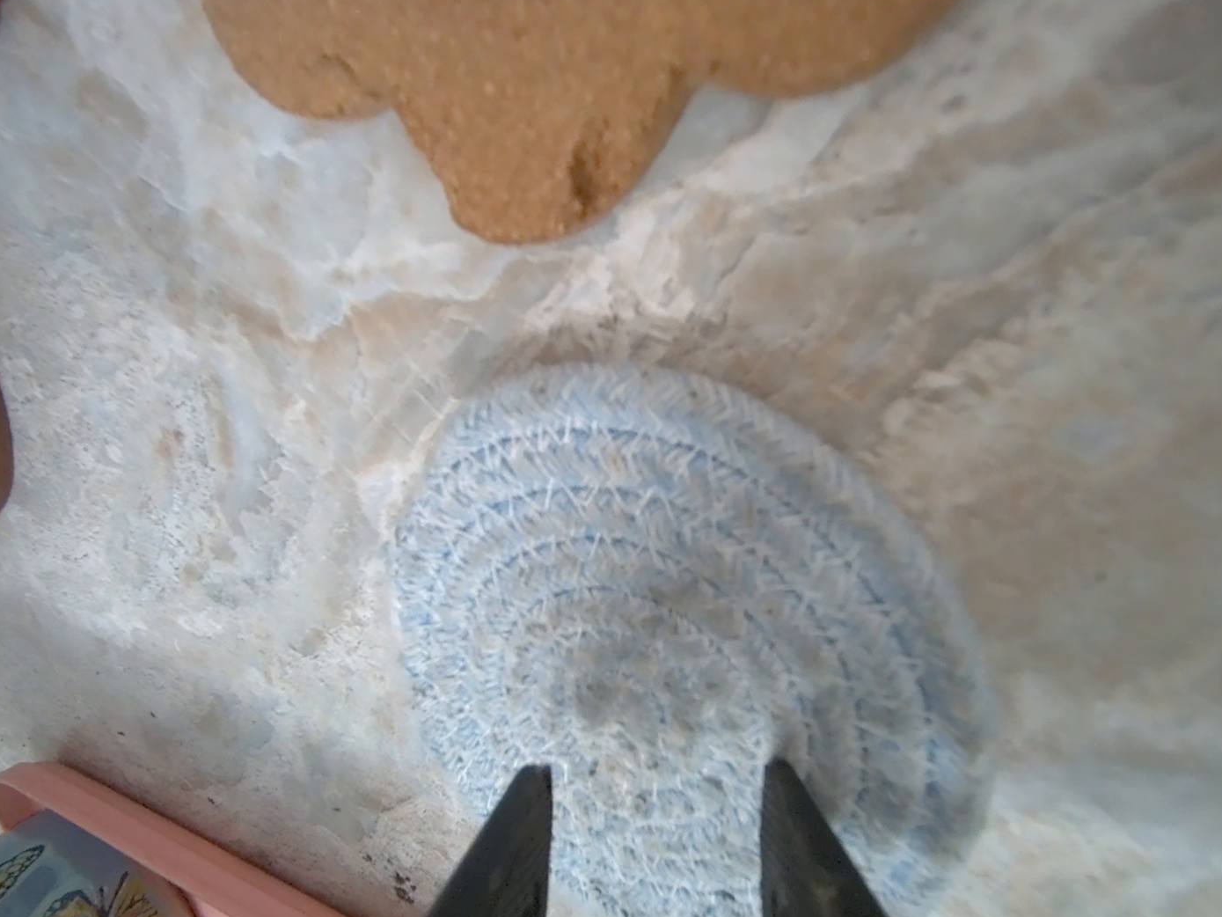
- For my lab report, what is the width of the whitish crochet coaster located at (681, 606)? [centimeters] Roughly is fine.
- 10 centimeters
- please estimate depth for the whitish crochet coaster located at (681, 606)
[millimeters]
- 89 millimeters
